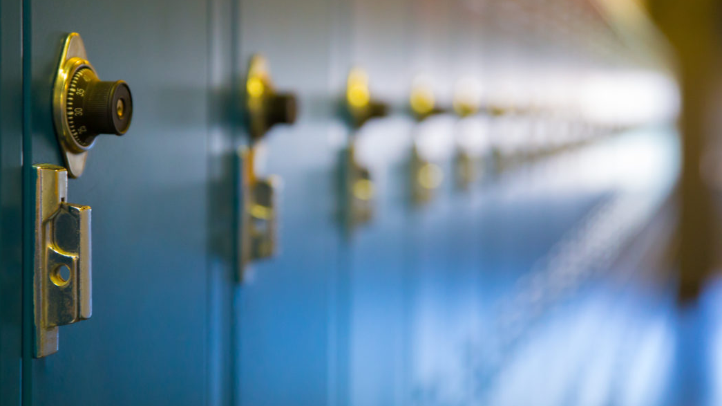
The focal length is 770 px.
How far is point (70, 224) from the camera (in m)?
0.59
